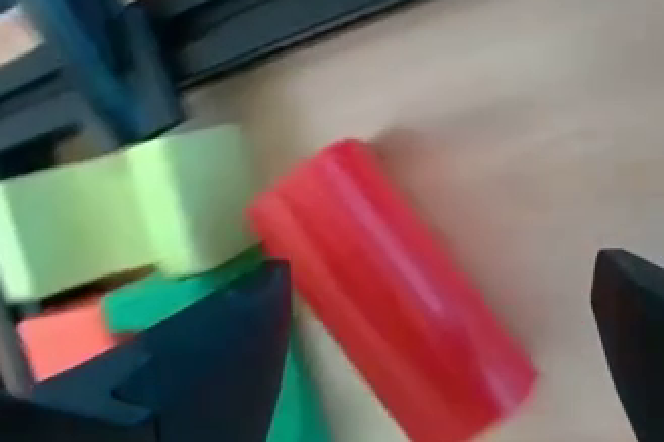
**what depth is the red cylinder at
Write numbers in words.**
five inches

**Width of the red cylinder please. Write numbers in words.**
one inch

